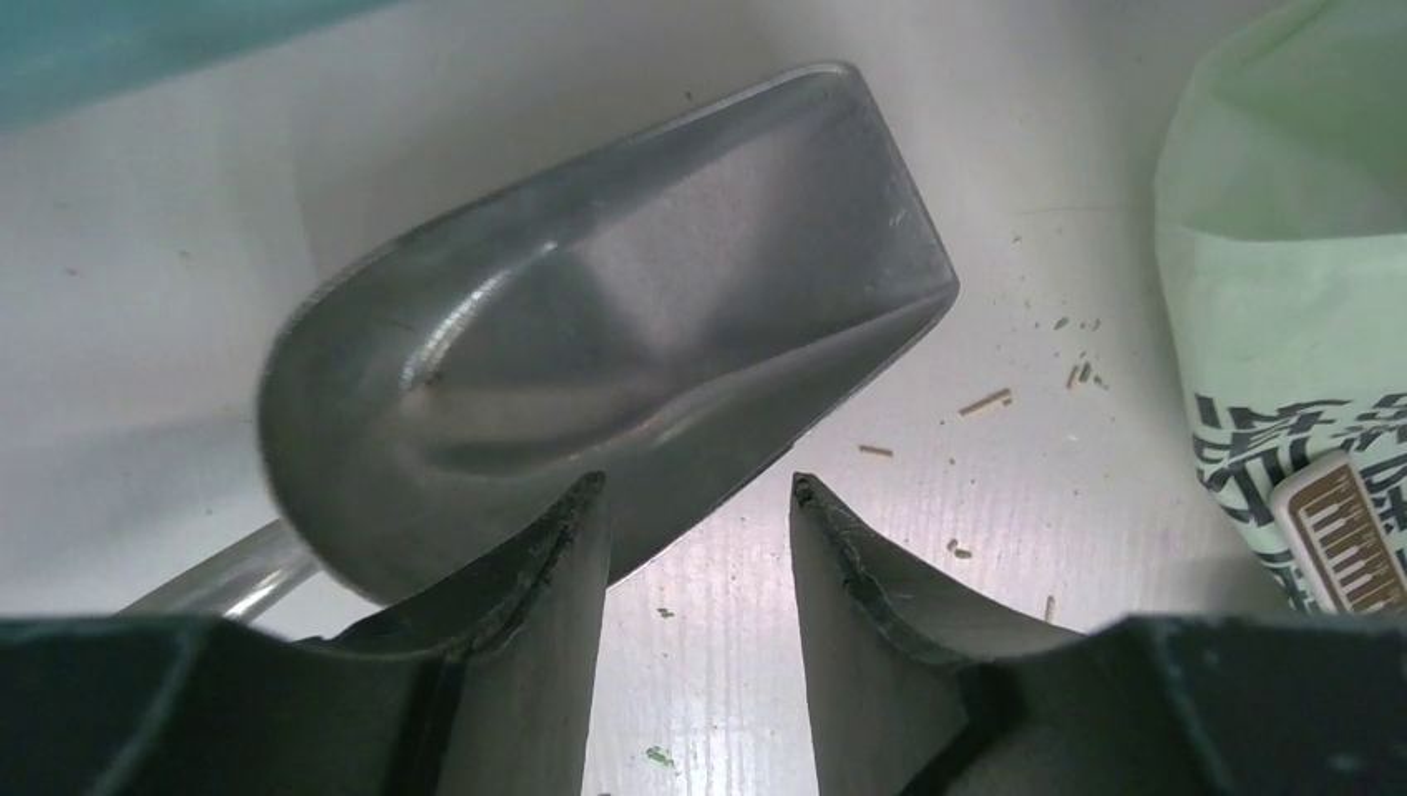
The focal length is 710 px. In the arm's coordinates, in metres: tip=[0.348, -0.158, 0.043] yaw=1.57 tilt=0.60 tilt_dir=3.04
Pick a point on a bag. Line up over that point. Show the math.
Bag: at (1273, 244)
Spot straight below the gripper: (693, 445)
Error right in the image ≈ 0.085 m
Error up in the image ≈ 0.050 m
Image right, in the arm's axes = (cos(yaw), sin(yaw)) = (cos(1.57), sin(1.57)) = (0.001, 1.000)
Image up, in the arm's axes = (-sin(yaw), cos(yaw)) = (-1.000, 0.001)
Move = error right × image right + error up × image up = 0.085 × (0.001, 1.000) + 0.050 × (-1.000, 0.001) = (-0.050, 0.085) m
Target = tip + move = (0.348, -0.158) + (-0.050, 0.085) = (0.298, -0.073) m
Distance to move = √((-0.050)² + 0.085²) = 0.099 m
Lined up to begin with (within 0.02 m)? 0.099 ≥ 0.02, so no
